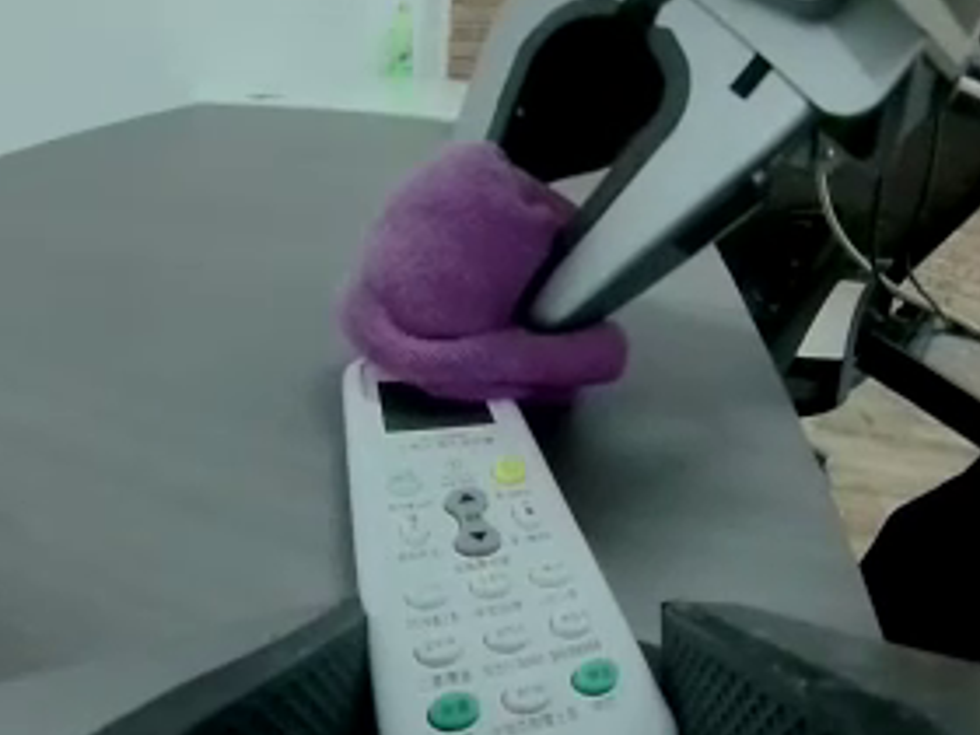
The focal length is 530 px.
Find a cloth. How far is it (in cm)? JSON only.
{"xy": [460, 285], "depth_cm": 13.3}
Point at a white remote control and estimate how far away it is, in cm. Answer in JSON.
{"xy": [484, 607], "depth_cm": 8.9}
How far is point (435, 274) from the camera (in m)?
0.131
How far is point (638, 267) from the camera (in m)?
0.133
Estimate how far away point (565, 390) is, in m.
0.158
